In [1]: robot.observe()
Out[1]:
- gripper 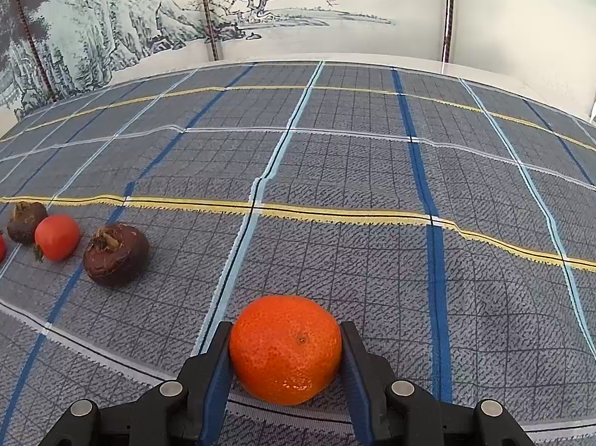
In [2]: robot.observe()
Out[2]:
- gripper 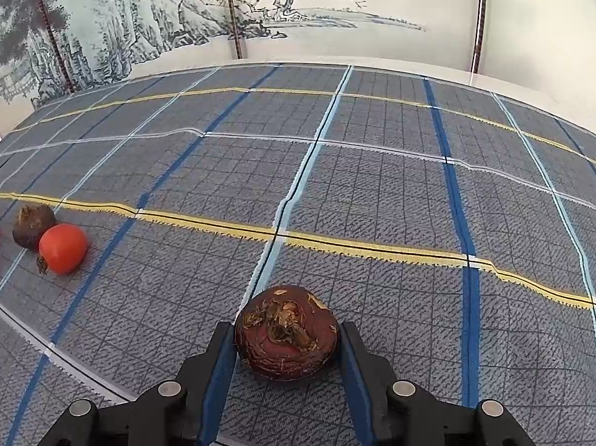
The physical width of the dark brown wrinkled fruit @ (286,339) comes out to four centimetres.
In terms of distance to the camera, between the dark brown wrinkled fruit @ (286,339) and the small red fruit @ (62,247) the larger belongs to the small red fruit.
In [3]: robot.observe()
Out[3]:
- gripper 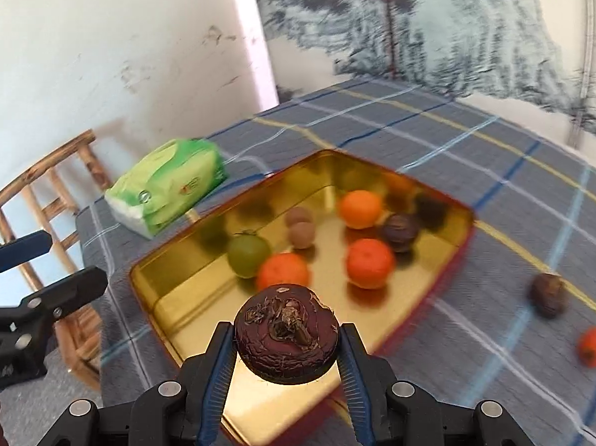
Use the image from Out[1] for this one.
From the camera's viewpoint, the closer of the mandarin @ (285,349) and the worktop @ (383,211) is the mandarin.
